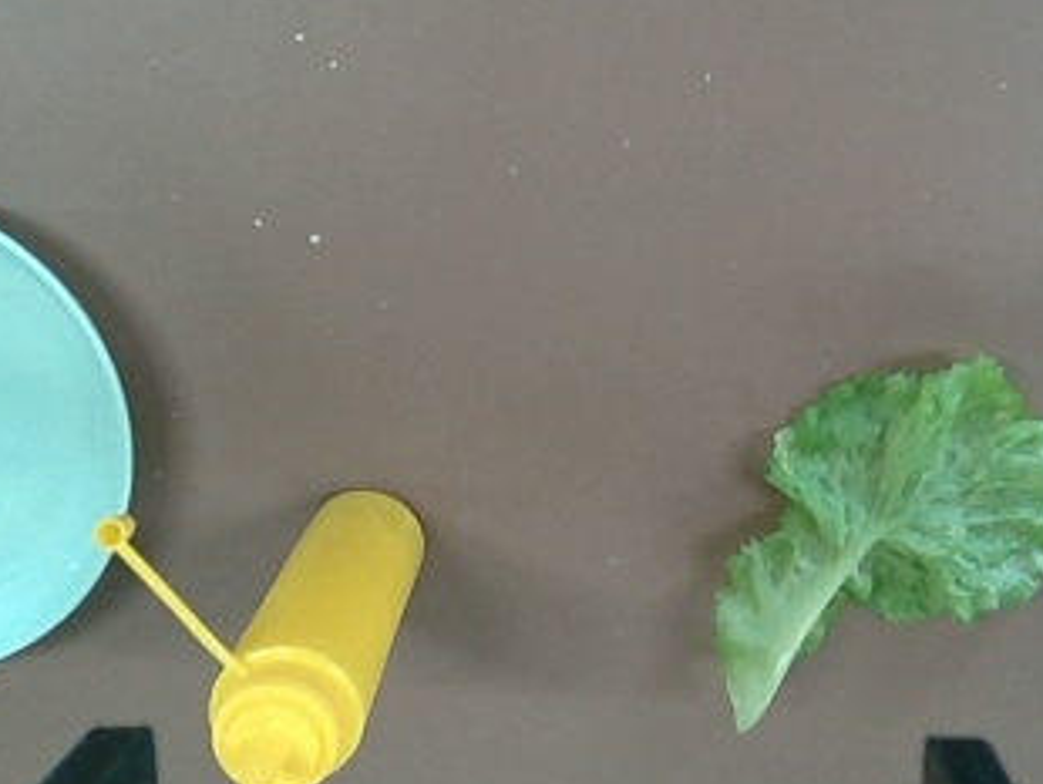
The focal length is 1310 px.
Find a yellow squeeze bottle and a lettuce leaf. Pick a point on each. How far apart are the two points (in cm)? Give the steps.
Yellow squeeze bottle: at (297, 688), depth: about 38.4 cm
Lettuce leaf: at (923, 489), depth: about 51.3 cm
Offset across the image: about 21.7 cm
Depth offset = 51.3 - 38.4 = 12.9 cm
Distance = sqrt(offset across the image^2 + depth offset^2) = sqrt(21.7^2 + 12.9^2) = 25.2 cm
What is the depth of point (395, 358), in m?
0.52
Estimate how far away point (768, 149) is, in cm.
50.0
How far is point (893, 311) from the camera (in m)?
0.51
